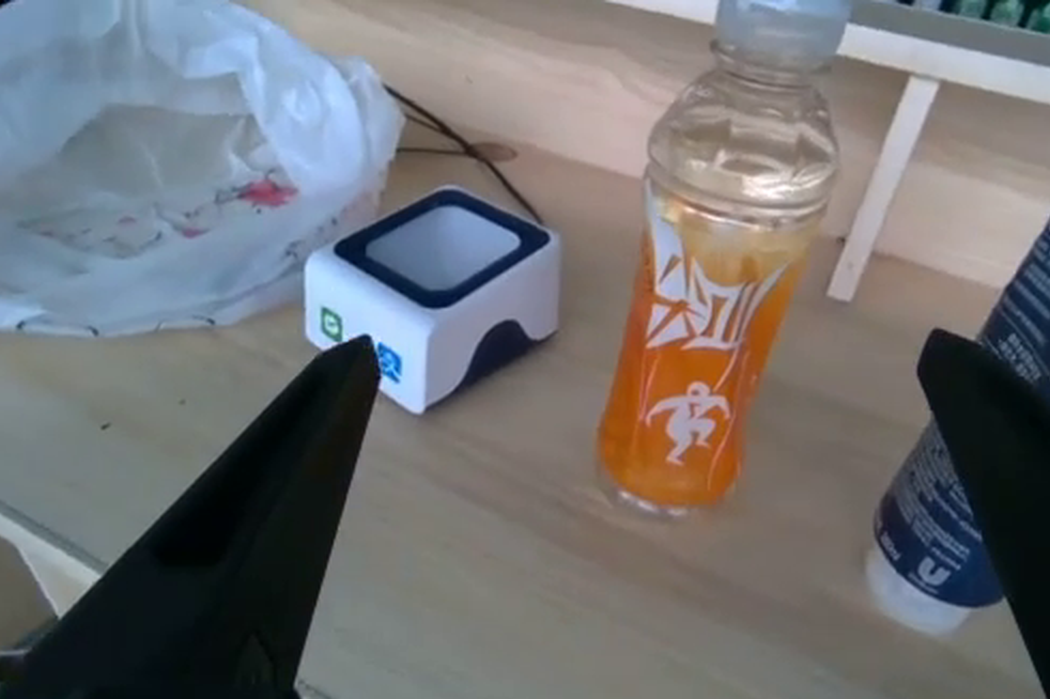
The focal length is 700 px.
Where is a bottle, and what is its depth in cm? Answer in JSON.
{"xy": [730, 278], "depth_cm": 24.0}
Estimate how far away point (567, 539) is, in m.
0.31
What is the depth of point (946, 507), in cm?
25.2
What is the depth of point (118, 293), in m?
0.37
